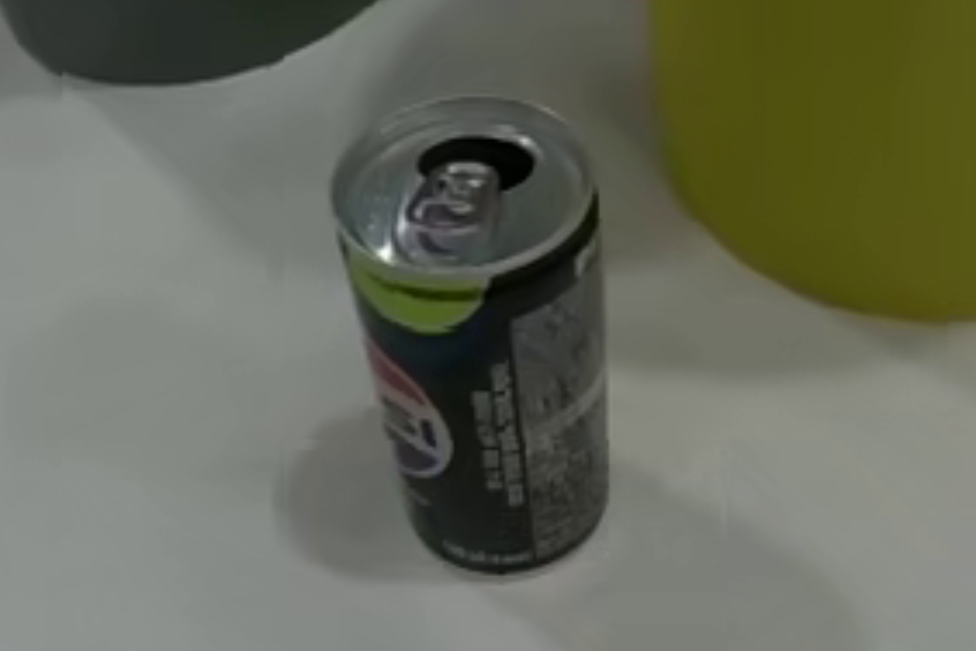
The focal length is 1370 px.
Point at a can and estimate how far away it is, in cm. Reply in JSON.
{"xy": [479, 341], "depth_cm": 26.2}
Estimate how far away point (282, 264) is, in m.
0.409
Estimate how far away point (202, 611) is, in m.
0.331
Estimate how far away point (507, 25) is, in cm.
47.0
